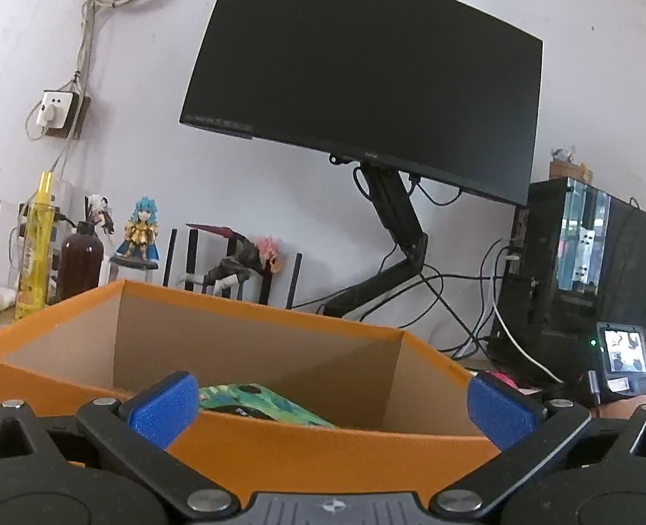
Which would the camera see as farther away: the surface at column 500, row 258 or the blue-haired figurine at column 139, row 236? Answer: the surface at column 500, row 258
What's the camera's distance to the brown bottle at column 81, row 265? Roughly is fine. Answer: 53 cm
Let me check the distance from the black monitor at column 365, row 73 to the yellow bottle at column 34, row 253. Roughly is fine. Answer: 53 cm
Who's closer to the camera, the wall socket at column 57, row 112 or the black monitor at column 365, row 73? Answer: the black monitor
